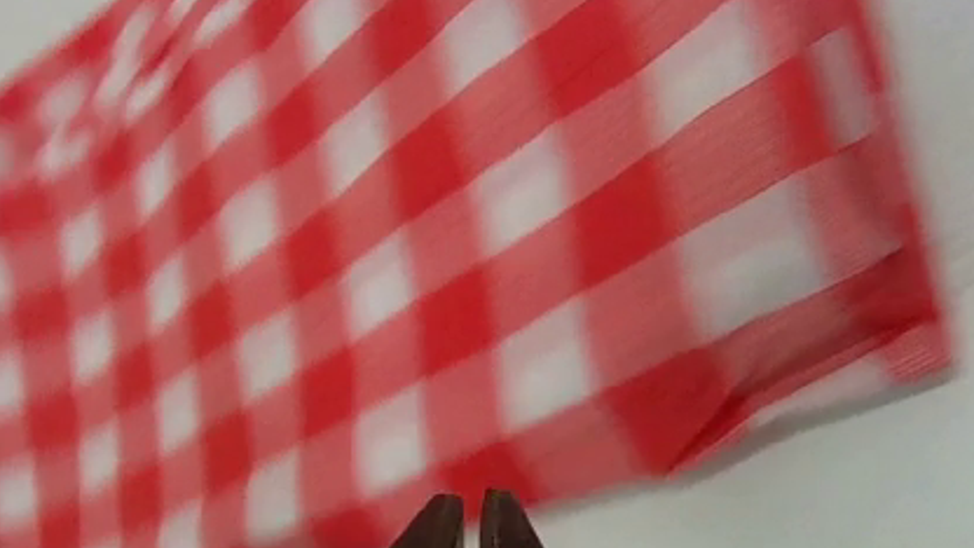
What lateral offset do the fingertips have to make up to be aligned with the red-and-white checkered cloth at x=471, y=162 (mm)? Answer in a sentence.
=> With respect to the gripper tips, the lateral displacement of the red-and-white checkered cloth at x=471, y=162 is 5 mm left.
Work out how far the red-and-white checkered cloth at x=471, y=162 is from the camera's viewpoint. In mm, please. Answer in a sentence.
=> The camera is separated from the red-and-white checkered cloth at x=471, y=162 by 291 mm.
